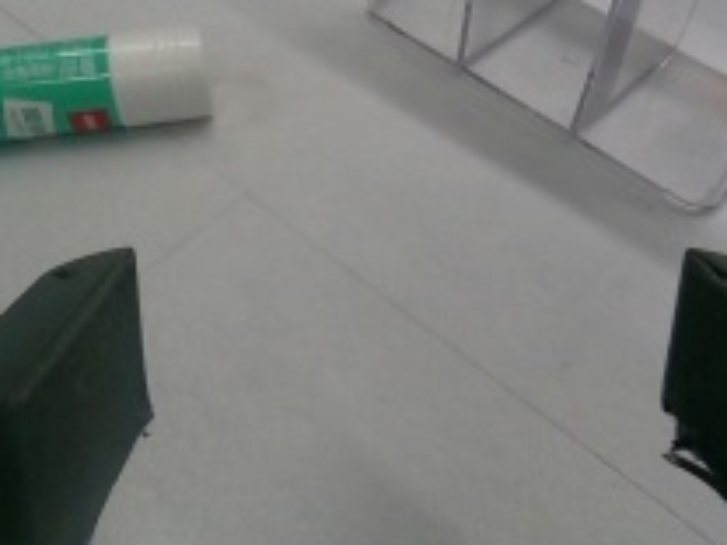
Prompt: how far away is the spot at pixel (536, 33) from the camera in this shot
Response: 24.3 centimetres.

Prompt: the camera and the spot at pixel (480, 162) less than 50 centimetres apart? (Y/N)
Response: Y.

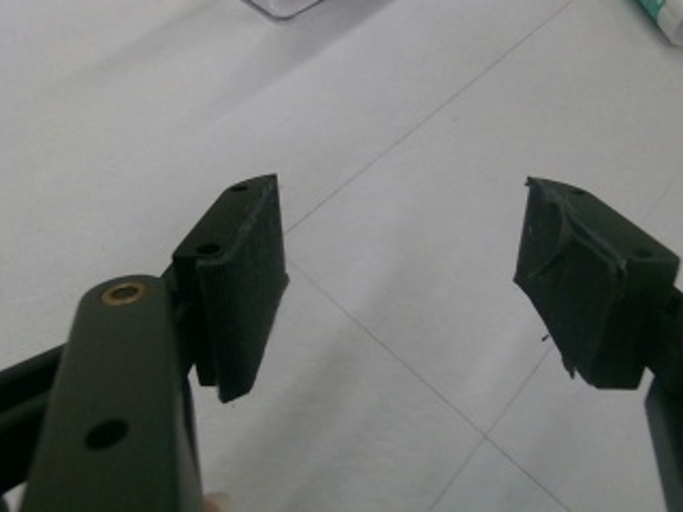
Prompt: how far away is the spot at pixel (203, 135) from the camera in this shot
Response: 19.1 centimetres.

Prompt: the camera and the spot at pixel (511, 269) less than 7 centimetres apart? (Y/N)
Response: N.

